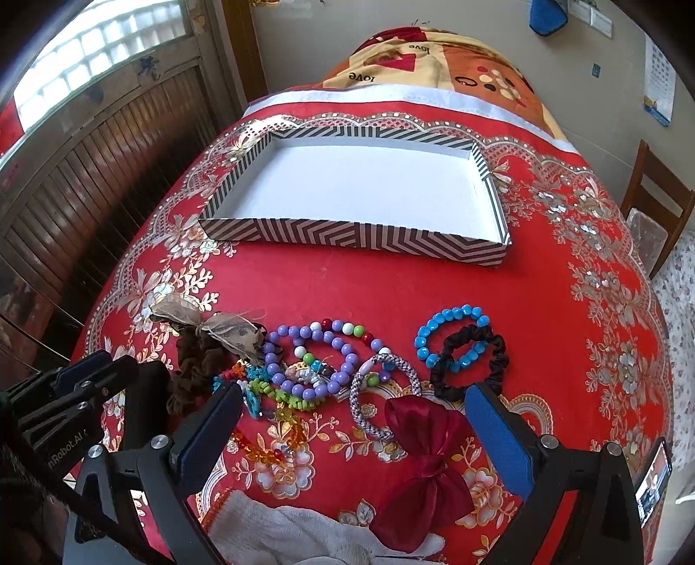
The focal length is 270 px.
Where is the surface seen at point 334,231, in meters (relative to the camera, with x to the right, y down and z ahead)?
(-0.014, -0.071, 0.240)

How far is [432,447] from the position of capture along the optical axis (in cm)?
15.5

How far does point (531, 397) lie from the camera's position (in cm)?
17.7

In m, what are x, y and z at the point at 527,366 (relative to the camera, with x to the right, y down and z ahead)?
(0.153, 0.050, 0.191)

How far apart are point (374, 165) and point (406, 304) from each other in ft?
0.726

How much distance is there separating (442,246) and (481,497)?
0.215m

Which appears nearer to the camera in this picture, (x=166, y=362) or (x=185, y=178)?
(x=166, y=362)

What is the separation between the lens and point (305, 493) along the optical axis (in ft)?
0.519

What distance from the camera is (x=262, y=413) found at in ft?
0.615

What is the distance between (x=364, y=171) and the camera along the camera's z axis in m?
0.327

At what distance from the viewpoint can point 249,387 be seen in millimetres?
189

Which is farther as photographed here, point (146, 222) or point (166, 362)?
point (146, 222)

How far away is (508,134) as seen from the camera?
1.087ft

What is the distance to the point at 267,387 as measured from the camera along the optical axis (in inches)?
7.37

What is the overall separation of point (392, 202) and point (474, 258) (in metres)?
0.118

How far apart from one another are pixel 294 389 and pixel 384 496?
0.102m

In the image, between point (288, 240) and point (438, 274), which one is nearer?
point (438, 274)

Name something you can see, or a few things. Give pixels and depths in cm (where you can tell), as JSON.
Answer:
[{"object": "gauzy brown bow", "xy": [226, 326], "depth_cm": 19.8}, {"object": "brown scrunchie", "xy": [196, 361], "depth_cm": 19.7}, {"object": "white woven bracelet", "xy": [374, 400]}, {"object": "striped shallow box", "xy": [348, 235], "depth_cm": 24.3}, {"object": "blue bead bracelet", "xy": [452, 315]}, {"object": "dark red bow", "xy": [426, 461], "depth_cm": 14.7}]
